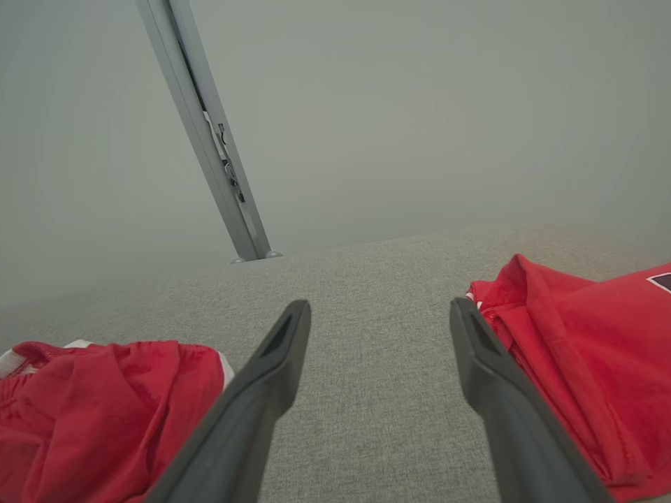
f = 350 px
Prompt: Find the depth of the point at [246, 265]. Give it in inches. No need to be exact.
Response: 18 inches, roughly.

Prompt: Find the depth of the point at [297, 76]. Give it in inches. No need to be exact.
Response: 24 inches, roughly.

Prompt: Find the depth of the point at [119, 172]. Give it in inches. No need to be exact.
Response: 28 inches, roughly.

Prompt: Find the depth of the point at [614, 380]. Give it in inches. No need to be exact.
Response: 6 inches, roughly.

